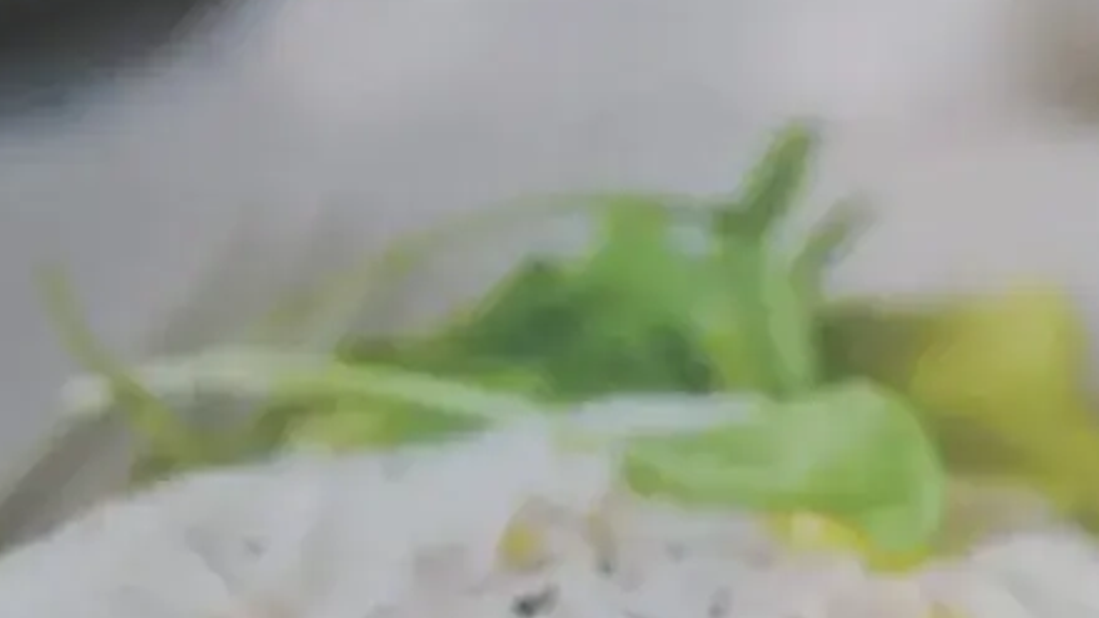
**Question:** the depth at the leafy green garnish near x=591, y=352, in centimeters? Leave out the unit.
**Answer:** 32.1

